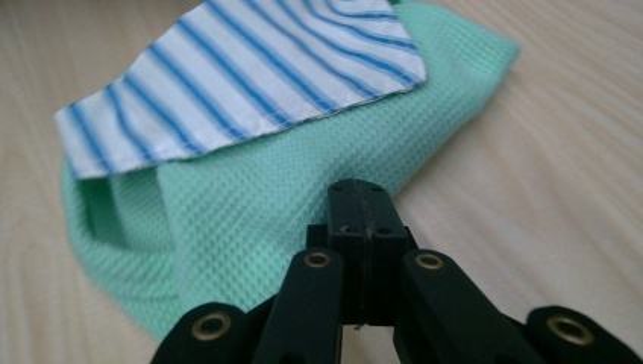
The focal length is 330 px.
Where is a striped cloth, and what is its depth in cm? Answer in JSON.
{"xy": [258, 64], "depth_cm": 14.1}
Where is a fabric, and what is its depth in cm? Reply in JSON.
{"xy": [185, 228], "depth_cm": 9.4}
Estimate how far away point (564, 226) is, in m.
0.12
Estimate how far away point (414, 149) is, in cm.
12.8
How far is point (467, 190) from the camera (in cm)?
12.6
